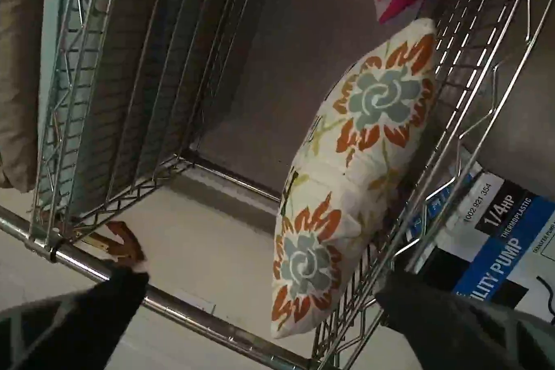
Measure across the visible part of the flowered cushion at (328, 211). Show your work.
Real size ≈ 31.6 cm
Endpoints: (272, 334), (417, 20)
Size in pixels = √((417 − 272)² + (334 − 20)²) = 346 px
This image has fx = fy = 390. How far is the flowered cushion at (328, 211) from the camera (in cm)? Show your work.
Depth = focal length × real size ÷ size in pixels = 390 × 31.6 ÷ 346 = 35.6 cm
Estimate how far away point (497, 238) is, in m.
0.36
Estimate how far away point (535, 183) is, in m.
0.77
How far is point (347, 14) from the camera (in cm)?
83.4
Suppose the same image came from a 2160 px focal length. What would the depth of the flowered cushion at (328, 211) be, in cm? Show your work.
Depth = focal length × real size ÷ size in pixels = 2160 × 31.6 ÷ 346 = 197.3 cm
